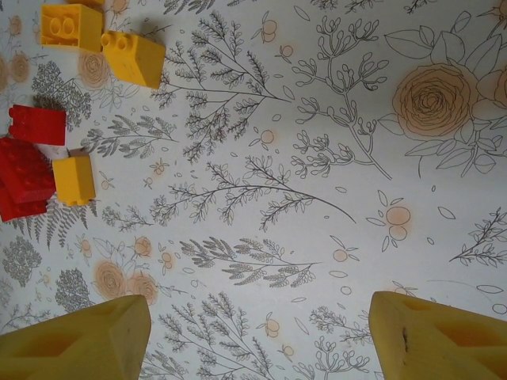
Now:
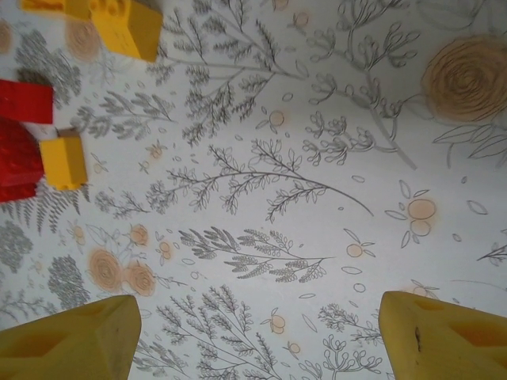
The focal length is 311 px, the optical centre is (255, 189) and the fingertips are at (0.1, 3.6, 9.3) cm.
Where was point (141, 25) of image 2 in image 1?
[147, 57]
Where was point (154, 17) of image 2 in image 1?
[159, 50]
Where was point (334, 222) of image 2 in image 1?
[321, 230]
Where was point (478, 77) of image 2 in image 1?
[439, 99]
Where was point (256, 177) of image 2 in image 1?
[250, 190]
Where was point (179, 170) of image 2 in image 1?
[180, 185]
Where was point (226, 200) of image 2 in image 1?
[223, 212]
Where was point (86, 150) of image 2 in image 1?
[95, 168]
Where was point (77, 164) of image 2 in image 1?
[86, 181]
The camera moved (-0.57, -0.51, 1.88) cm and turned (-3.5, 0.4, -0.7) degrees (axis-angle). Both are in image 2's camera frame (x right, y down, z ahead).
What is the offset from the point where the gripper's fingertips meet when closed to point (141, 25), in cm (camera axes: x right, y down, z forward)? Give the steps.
Same point in image 1: (147, 57)
Lens distortion: small
With the camera's turn undone = (147, 57) rotated by (3.5, -0.4, 0.7) degrees = (143, 32)
Shift in y = 32 - 25 = 7 px, too small to triangulate
Depth by eye ≈ 19.3 cm
Right of the camera ≈ -7.2 cm
Down from the camera ≈ -10.3 cm
Offset = (right, down, depth) - fingertips = (-7.2, -10.3, 19.3) - (0.1, 3.6, 9.3) = (-7.3, -13.9, 10.0) cm
Between the fingers? no
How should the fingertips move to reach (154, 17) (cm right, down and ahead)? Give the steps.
Same point in image 1: (159, 50)
Lens distortion: small
With the camera's turn undone = (159, 50) rotated by (3.5, -0.4, 0.7) degrees = (156, 25)
Shift in y = 25 - 17 = 8 px, too small to triangulate
Depth by eye ≈ 19.9 cm
Right of the camera ≈ -6.6 cm
Down from the camera ≈ -11.2 cm
Offset = (right, down, depth) - fingertips = (-6.6, -11.2, 19.9) - (0.1, 3.6, 9.3) = (-6.7, -14.8, 10.6) cm
Between the fingers? no
